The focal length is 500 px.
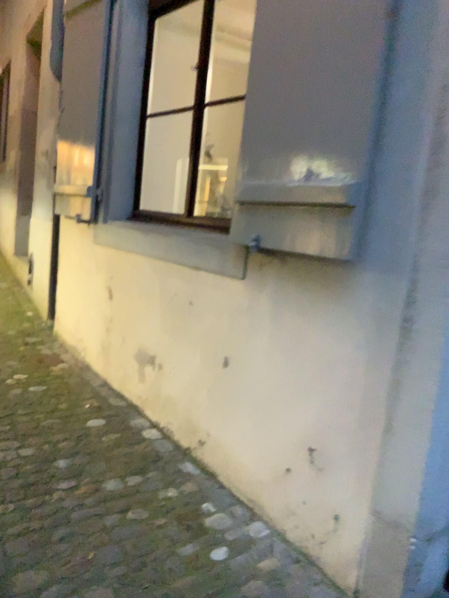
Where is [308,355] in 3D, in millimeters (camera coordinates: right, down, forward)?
(304, 224, 1780)

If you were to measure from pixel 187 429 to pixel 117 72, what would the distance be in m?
2.12

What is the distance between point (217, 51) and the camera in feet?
12.9

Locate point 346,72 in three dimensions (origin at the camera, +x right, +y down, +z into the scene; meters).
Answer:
(0.38, -0.68, 1.53)

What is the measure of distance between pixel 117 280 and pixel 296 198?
1562mm

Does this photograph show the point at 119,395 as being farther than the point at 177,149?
No

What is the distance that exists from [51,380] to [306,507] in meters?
1.80

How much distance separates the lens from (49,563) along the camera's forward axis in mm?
1597

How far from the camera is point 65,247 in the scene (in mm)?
3580

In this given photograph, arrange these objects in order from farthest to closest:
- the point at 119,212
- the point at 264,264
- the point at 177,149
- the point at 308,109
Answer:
the point at 177,149, the point at 119,212, the point at 264,264, the point at 308,109

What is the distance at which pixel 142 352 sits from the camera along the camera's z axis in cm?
272

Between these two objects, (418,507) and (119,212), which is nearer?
(418,507)

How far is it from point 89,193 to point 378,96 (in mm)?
2079

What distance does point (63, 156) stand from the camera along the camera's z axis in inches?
136

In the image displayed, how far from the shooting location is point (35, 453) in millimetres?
2244

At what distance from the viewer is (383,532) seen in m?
1.55

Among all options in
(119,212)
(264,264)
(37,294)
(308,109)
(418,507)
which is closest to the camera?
(418,507)

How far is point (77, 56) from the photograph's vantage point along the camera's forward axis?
3.24 metres

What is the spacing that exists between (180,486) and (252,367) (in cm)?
61

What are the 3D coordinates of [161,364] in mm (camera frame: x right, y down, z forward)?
(-321, 372, 2564)

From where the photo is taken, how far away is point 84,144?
3.20 meters

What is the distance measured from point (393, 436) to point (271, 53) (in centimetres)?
139

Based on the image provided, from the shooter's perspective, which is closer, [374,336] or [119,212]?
[374,336]
